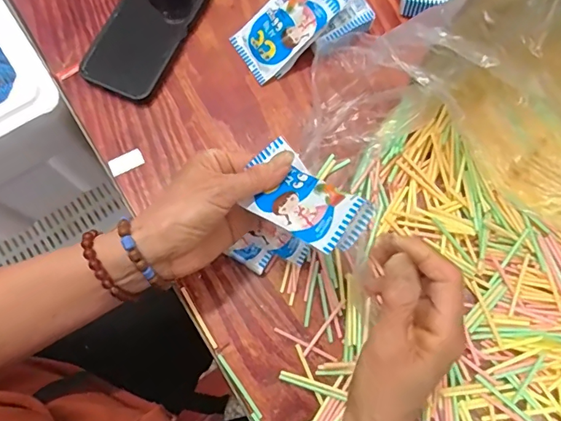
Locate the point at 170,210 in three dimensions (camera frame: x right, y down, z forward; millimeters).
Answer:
(-76, 0, 317)

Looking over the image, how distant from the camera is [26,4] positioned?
499 mm

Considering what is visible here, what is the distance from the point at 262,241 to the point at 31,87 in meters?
0.281

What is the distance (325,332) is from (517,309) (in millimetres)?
173

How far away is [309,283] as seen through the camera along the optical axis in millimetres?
417

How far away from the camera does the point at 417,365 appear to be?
0.907ft

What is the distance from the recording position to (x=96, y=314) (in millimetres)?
331

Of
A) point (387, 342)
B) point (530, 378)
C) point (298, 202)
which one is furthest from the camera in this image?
point (530, 378)

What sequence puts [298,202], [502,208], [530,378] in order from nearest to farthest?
[298,202]
[530,378]
[502,208]

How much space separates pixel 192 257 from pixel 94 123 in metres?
0.213

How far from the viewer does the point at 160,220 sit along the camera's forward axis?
1.035 feet

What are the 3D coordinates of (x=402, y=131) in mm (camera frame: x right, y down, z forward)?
(112, -72, 421)

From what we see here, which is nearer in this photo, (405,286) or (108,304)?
(405,286)

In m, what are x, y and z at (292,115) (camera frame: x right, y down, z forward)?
(0.012, -0.097, 0.466)

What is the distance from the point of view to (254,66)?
476 millimetres

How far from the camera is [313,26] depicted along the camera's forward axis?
1.468 ft

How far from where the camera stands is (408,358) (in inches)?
10.86

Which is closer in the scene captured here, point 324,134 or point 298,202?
point 298,202

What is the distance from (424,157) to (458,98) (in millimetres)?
72

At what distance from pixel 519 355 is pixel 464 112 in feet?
0.708

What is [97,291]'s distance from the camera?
32.1 centimetres

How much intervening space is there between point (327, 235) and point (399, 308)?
2.48 inches

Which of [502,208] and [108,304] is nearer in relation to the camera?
[108,304]
